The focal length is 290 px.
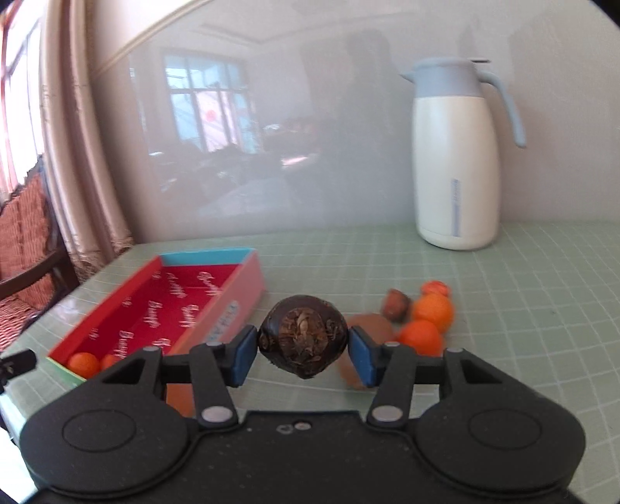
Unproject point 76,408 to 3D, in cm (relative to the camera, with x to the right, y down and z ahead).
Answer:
(-5.3, 3.4, 4.5)

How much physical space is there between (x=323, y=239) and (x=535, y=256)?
33.6 centimetres

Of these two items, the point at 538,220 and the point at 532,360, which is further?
the point at 538,220

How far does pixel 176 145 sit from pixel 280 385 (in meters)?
0.576

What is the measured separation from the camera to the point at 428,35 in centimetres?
33.0

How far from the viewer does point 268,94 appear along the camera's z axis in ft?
1.535

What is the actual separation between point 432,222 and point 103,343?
459 mm

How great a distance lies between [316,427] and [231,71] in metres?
0.597

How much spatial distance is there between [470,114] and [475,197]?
0.360 feet

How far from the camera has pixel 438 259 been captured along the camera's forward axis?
356 mm

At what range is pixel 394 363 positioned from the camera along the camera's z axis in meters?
0.080

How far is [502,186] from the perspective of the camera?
404 mm

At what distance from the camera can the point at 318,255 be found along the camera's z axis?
43.2 cm

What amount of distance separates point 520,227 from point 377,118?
0.305 metres

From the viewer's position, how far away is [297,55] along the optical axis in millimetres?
417

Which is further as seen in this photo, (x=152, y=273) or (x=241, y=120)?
(x=241, y=120)

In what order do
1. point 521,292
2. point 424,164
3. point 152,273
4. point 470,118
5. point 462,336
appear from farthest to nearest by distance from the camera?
point 152,273
point 424,164
point 470,118
point 521,292
point 462,336

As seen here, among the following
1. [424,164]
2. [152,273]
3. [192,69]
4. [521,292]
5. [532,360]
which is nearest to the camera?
[532,360]

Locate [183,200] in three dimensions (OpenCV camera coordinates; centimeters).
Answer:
(-28.9, -15.1, 63.8)

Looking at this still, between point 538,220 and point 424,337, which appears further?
point 538,220

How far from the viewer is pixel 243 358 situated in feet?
0.324

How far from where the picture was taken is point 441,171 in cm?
32.9

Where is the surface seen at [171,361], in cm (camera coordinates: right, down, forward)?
(-4.4, 3.2, 8.4)
